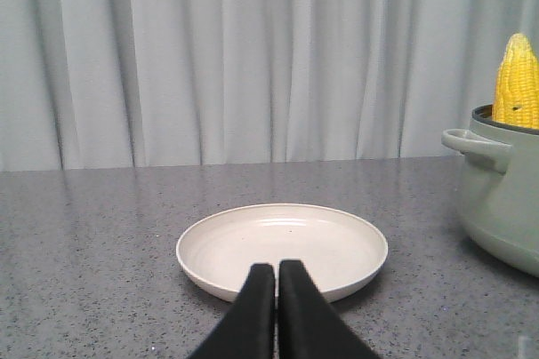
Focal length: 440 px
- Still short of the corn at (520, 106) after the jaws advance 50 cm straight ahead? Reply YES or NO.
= NO.
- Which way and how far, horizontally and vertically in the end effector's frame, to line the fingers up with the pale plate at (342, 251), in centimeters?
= right by 7.3, then down by 15.5
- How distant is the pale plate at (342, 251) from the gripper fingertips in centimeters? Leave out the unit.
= 32.9
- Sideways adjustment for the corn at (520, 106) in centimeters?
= right by 24.0
